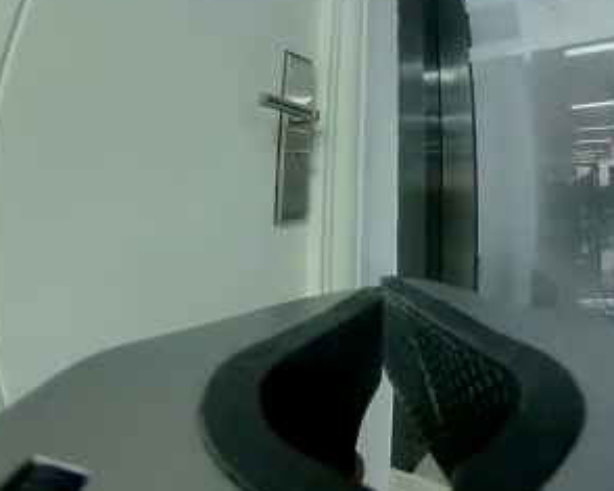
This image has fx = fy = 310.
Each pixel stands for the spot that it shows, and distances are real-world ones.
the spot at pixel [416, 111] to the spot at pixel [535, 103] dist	0.336 m
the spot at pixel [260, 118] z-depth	0.533 m
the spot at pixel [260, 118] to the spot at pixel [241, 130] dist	0.047 m
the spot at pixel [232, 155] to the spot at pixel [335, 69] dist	0.295 m
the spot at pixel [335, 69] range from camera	0.592 m
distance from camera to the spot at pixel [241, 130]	0.512 m
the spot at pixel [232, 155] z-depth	0.512 m
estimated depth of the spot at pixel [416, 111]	0.756 m
